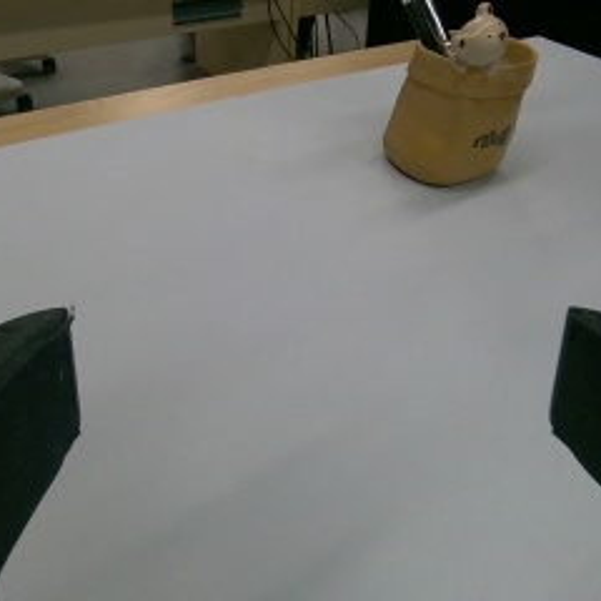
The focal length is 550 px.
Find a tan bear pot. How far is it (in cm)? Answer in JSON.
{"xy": [452, 126], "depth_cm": 33.0}
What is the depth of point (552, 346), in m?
0.254
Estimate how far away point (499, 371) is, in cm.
24.1
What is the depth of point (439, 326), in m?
0.260
